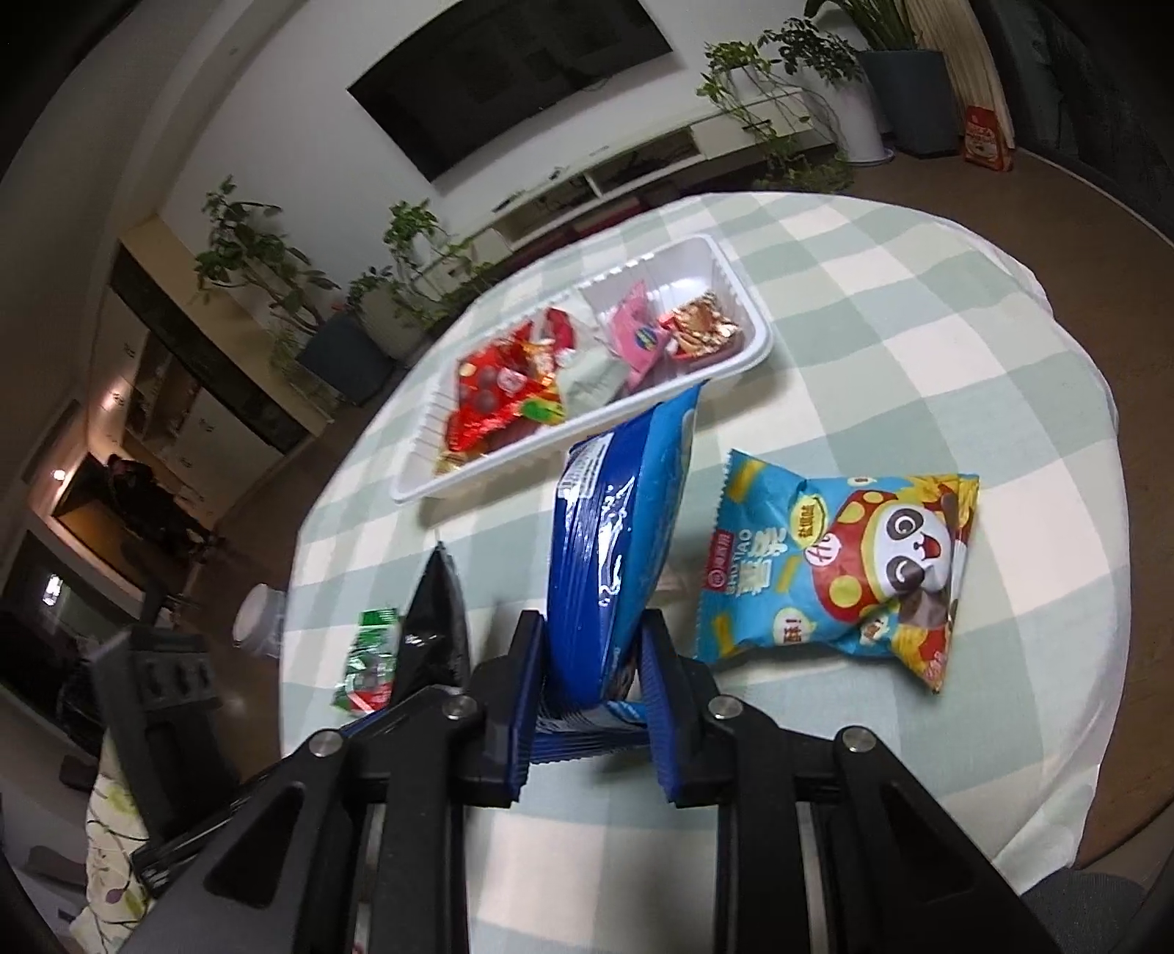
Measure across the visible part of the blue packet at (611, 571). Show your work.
True size ≈ 2.9 cm
Opposite edges: (550, 562), (656, 579)
Size in the image = √((656 - 550)² + (579 - 562)²) = 107 px
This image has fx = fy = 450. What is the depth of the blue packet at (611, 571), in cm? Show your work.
Depth = focal length · true size / size in the image = 450 · 2.9 / 107 = 12.2 cm
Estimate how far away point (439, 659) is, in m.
0.168
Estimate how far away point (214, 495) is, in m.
3.101
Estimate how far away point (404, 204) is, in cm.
166.3
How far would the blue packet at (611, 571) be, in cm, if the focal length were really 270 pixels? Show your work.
Depth = focal length · true size / size in the image = 270 · 2.9 / 107 = 7.3 cm
